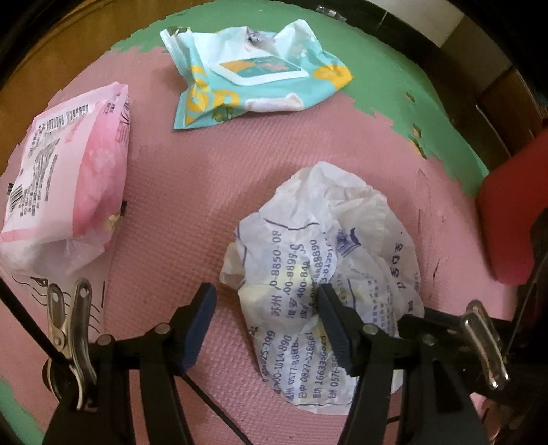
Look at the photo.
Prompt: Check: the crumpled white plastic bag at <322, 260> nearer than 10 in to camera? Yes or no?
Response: yes

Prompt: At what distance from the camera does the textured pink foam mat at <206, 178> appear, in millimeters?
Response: 144

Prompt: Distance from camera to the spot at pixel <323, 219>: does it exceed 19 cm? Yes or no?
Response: no

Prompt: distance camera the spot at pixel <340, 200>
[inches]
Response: 5.1

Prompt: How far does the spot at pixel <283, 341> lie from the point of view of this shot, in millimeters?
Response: 105

